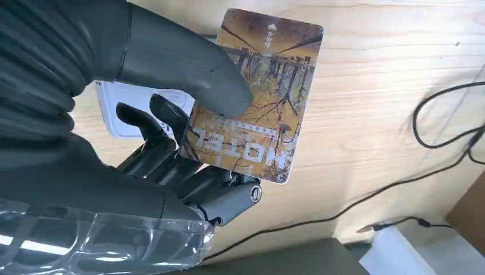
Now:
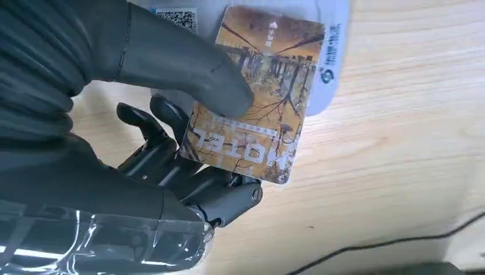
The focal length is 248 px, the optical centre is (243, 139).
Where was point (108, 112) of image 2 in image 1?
hidden
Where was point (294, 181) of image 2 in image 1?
hidden
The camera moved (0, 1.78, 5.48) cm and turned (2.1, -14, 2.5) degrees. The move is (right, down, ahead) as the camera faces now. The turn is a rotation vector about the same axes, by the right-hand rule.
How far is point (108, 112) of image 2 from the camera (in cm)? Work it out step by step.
In image 1: hidden, so can't triangulate
Depth by eye ~ 18.5 cm
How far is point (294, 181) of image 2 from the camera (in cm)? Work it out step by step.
In image 1: hidden, so can't triangulate
Depth by eye ~ 23.8 cm
